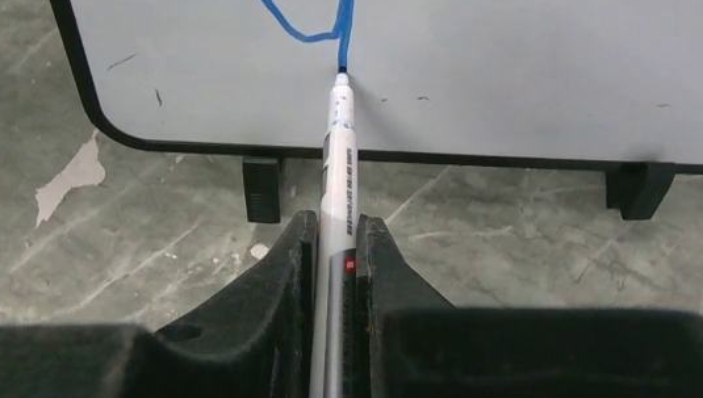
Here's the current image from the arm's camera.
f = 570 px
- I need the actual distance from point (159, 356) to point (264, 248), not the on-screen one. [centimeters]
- 20 cm.
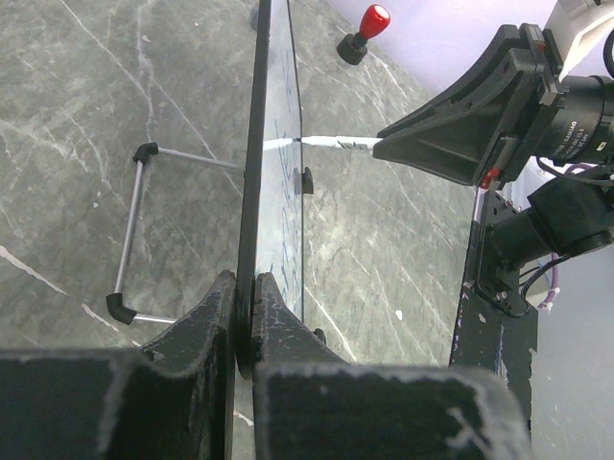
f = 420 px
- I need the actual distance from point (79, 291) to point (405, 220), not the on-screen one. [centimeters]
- 37 cm.
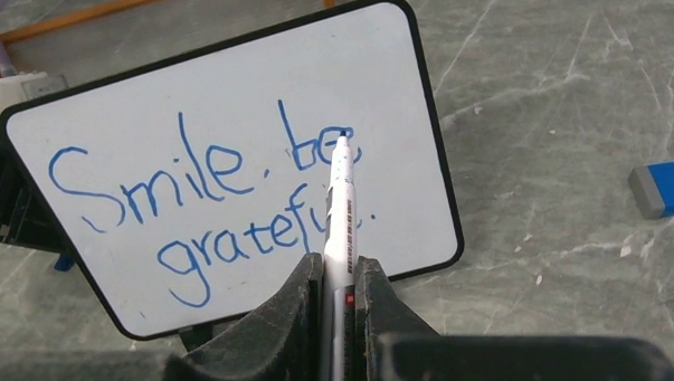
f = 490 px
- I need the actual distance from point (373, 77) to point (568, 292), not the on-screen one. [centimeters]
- 23 cm.
